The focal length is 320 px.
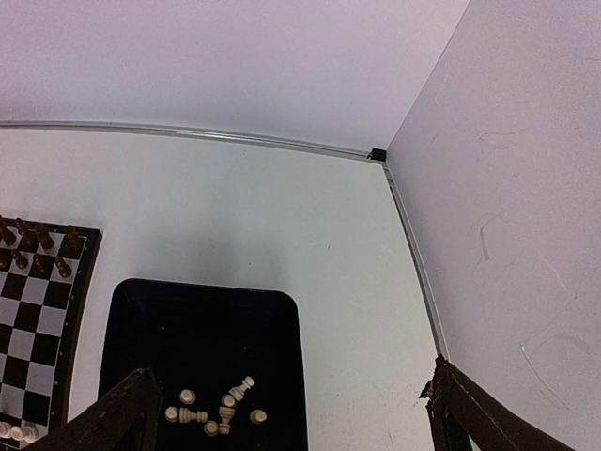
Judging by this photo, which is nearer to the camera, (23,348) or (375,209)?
(23,348)

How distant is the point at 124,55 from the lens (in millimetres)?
415

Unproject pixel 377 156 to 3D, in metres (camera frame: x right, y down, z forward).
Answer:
(0.172, -0.141, 0.635)

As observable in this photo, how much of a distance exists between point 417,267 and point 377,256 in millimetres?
77

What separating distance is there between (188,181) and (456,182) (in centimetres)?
39.2

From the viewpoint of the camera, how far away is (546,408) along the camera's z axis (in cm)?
23.2

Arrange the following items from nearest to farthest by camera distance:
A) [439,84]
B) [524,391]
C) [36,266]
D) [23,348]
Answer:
1. [23,348]
2. [524,391]
3. [36,266]
4. [439,84]

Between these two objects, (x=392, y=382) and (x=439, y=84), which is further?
(x=439, y=84)

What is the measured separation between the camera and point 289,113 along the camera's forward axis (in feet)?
1.796

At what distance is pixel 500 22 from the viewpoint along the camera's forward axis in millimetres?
327

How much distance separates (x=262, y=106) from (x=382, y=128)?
0.769 ft

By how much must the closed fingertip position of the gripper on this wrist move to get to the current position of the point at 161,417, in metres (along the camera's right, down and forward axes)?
(-0.128, 0.136, 0.166)

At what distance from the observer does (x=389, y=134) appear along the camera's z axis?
23.80 inches

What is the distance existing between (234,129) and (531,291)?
52.5 centimetres

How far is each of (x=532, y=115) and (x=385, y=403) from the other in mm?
383

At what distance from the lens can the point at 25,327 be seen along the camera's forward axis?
25.3 centimetres

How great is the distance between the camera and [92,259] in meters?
0.329

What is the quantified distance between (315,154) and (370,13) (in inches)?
10.20

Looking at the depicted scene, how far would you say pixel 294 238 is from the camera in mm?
437

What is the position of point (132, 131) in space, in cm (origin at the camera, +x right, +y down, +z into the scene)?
(-28.1, -16.5, 50.0)

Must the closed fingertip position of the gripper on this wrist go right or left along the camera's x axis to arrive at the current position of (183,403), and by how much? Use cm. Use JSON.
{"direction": "left", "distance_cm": 10.9}

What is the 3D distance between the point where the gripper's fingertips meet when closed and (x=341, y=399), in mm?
272

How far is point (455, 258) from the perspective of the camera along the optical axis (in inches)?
16.45

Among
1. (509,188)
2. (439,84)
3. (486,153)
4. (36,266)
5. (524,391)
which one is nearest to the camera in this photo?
(524,391)

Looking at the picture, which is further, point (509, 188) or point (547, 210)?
point (509, 188)

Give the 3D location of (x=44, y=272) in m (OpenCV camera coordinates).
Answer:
(-0.287, 0.054, 0.293)

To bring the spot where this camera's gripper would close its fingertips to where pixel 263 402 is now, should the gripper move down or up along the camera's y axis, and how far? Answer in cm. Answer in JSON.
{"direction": "down", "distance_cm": 12.9}
